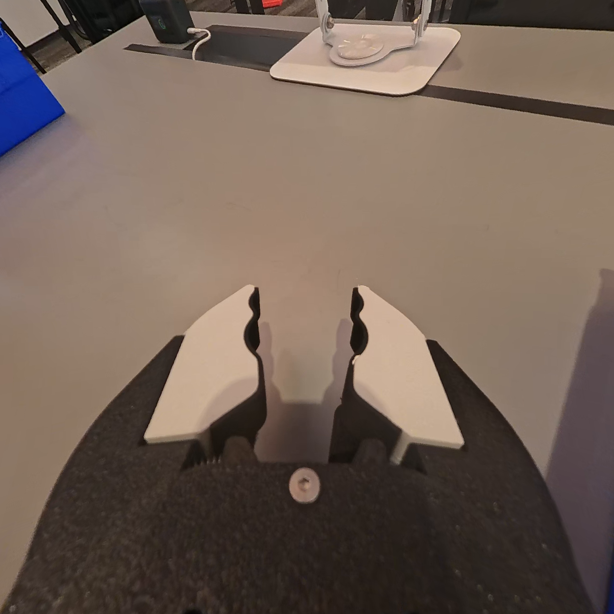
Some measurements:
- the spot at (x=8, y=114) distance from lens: 37 centimeters
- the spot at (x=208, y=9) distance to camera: 294 centimeters
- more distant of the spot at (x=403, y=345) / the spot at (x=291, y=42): the spot at (x=291, y=42)
